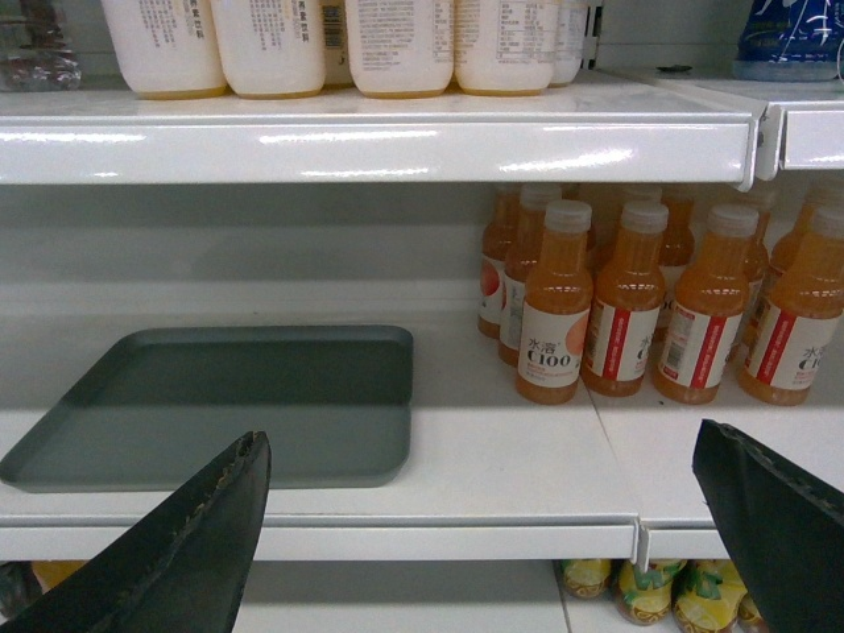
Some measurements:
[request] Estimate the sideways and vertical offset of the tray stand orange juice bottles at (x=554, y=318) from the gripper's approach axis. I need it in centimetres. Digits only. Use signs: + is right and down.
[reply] 10.0, 17.1
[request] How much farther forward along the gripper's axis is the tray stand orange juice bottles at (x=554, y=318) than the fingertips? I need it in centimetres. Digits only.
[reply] 35.8
